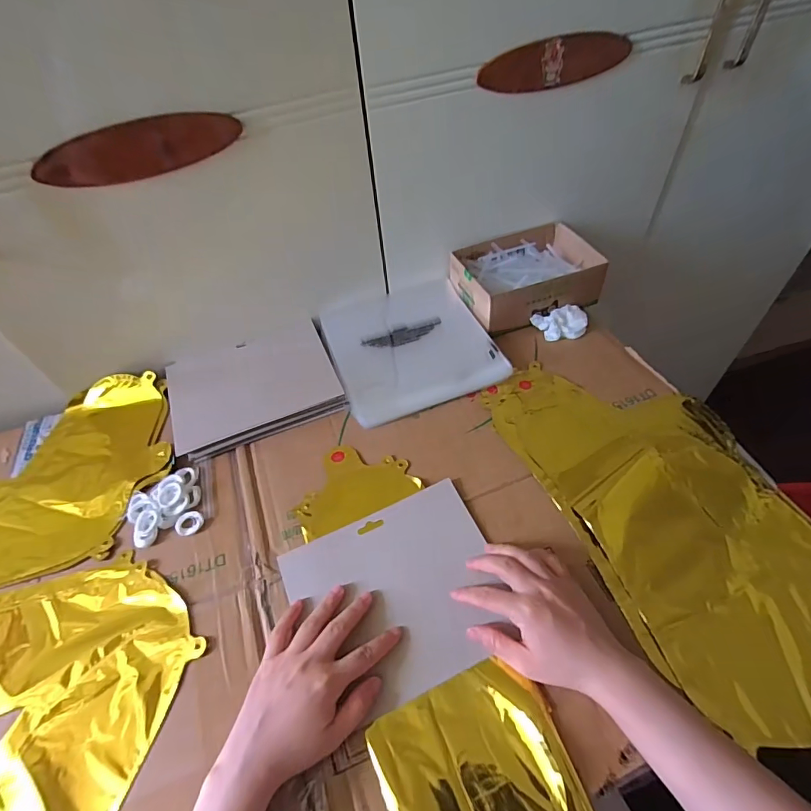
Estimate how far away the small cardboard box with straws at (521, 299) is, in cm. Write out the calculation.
Opposite edges: (461, 299), (604, 256)
Physical size ≈ 21.5 cm
Size in pixels = √((604 − 461)² + (299 − 256)²) = 149 px
Focal length ≈ 460 px
Distance from the camera = focal length × physical size / size in pixels = 460 × 21.5 / 149 = 66.4 cm
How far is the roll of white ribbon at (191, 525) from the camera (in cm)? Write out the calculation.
Opposite edges: (175, 523), (204, 523)
Physical size ≈ 3.1 cm
Size in pixels = 204 − 175 = 29 px
Distance from the camera = focal length × physical size / size in pixels = 460 × 3.1 / 29 = 49.2 cm
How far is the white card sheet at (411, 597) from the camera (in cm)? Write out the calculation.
Opposite edges: (290, 602), (470, 513)
Physical size ≈ 18.7 cm
Size in pixels = √((470 − 290)² + (602 − 513)²) = 201 px
Distance from the camera = focal length × physical size / size in pixels = 460 × 18.7 / 201 = 42.8 cm
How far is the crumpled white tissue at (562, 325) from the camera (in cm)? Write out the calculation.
Opposite edges: (536, 328), (587, 315)
Physical size ≈ 7.2 cm
Size in pixels = √((587 − 536)² + (328 − 315)²) = 53 px
Distance from the camera = focal length × physical size / size in pixels = 460 × 7.2 / 53 = 62.5 cm
